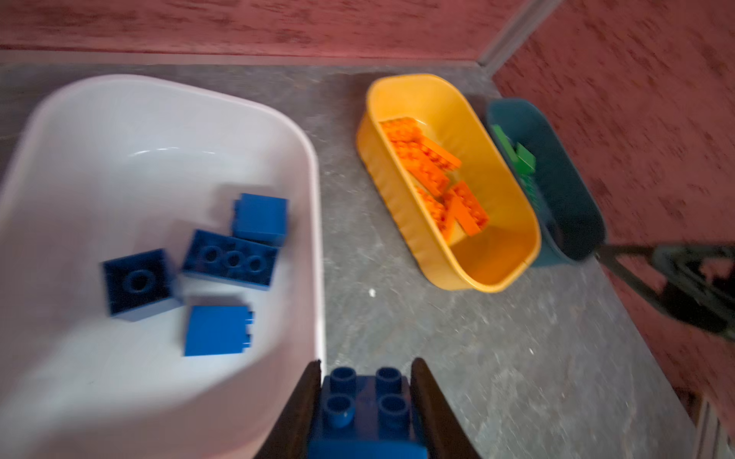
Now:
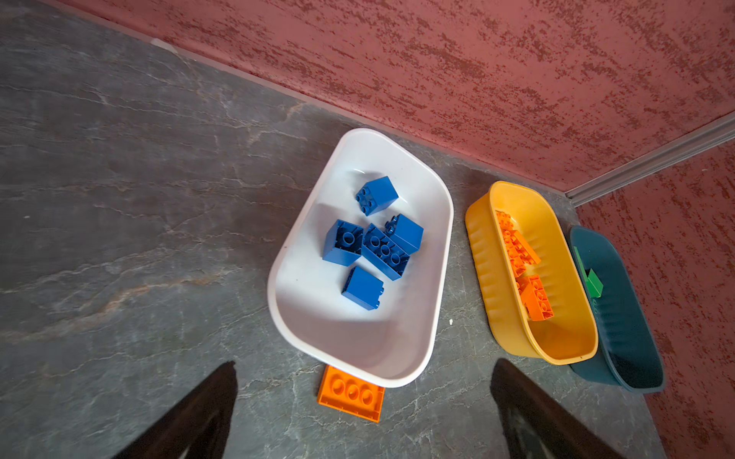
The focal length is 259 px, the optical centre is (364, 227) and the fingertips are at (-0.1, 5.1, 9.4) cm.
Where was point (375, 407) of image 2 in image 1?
out of view
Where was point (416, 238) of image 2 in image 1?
[276, 220]
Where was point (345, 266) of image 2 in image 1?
[180, 308]
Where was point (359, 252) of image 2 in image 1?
[170, 291]
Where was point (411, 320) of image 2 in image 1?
[303, 335]
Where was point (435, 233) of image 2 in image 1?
[301, 199]
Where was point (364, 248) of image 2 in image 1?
[186, 277]
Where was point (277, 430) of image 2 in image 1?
out of view
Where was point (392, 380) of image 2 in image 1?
out of view
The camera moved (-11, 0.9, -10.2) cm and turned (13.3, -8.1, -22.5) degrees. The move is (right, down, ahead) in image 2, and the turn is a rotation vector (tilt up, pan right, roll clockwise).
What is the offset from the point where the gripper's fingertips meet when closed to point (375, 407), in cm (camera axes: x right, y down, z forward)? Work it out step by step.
Same point in image 1: out of view, so can't triangulate
Depth by eye ≈ 25.8 cm
Right of the camera ≈ 1.0 cm
Down from the camera ≈ 16.8 cm
From the fingertips = (right, down, depth) − fingertips = (1.0, 16.8, 25.8) − (-0.1, 5.1, 9.4) = (1.1, 11.7, 16.4) cm
Between the fingers? no
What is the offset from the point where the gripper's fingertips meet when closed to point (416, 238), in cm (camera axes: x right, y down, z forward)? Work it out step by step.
Same point in image 1: (276, 220)
Lens distortion: small
Corrected for the turn = (276, 220) rotated by (-13.3, 8.1, 22.5) degrees = (312, 253)
Shift in x = 312 − 416 = -104 px
Pixels from centre = 312 − 364 = -52 px
Depth = (focal length × move right − pixels from centre × move ahead) / shift = (259 × (-11) − (-52) × (-10.2)) / (-104) = (-2849 − 530.4) / (-104) = -3379.4 / (-104) = 32.5 cm
Right of the camera = (x − centre x) × depth / focal length = (416 − 364) × 32.5 / 259 = 6.5 cm
Down from the camera = (y − centre y) × depth / focal length = (238 − 227) × 32.5 / 259 = 1.4 cm
From the fingertips = (right, down, depth) − fingertips = (6.5, 1.4, 32.5) − (-0.1, 5.1, 9.4) = (6.6, -3.7, 23.1) cm
Between the fingers? no
